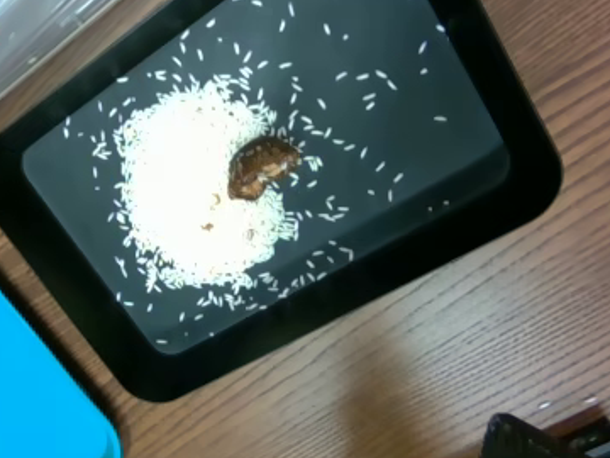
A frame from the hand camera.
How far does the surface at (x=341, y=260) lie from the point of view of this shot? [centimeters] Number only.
34.1
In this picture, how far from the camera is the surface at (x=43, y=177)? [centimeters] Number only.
32.2
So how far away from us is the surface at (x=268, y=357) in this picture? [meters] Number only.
0.364
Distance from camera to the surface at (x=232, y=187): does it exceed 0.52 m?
No.
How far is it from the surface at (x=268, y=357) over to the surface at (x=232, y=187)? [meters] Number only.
0.122
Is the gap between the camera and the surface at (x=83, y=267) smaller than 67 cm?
Yes.
